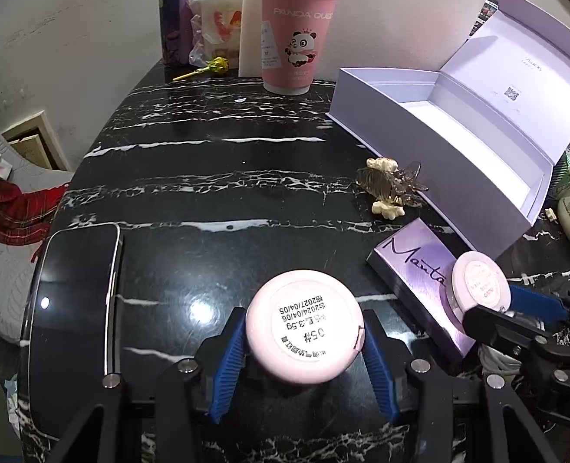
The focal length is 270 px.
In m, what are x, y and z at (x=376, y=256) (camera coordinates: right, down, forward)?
(0.056, 0.015, 0.156)

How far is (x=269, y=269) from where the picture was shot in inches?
6.25

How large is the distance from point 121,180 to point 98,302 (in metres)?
0.112

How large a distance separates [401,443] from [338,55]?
1.341 ft

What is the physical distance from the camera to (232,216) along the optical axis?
0.588 feet

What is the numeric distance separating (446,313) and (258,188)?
0.155 metres

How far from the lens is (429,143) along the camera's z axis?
182 millimetres

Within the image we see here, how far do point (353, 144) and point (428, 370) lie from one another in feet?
0.720

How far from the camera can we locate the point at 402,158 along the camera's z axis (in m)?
0.214

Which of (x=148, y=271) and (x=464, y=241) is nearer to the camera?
(x=148, y=271)

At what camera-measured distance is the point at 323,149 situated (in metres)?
0.232

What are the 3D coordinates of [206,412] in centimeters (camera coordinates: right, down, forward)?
(-2.3, 5.1, 6.0)

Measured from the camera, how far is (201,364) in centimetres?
7.6

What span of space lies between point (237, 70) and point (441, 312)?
38.2 centimetres

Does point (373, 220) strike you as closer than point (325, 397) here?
No

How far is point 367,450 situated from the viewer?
9.9cm

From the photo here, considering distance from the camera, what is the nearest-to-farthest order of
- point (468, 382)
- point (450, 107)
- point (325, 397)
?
point (468, 382) → point (325, 397) → point (450, 107)

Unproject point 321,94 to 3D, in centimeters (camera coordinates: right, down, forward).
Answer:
(4.4, -17.4, 30.4)

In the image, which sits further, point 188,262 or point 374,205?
point 374,205

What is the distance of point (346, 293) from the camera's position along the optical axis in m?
0.109

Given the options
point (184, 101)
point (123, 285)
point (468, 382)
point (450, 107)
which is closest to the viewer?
point (468, 382)

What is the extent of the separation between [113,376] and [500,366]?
7.47 inches

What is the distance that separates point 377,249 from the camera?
15.5 cm
